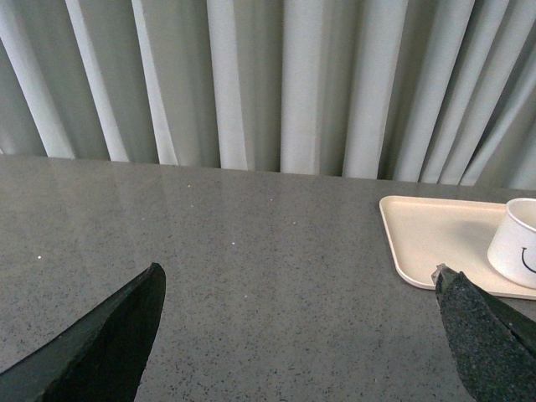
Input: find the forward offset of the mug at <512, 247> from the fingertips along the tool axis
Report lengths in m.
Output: 0.248 meters
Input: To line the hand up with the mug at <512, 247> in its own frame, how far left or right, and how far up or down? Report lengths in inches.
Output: right 11.5 inches, down 7.0 inches
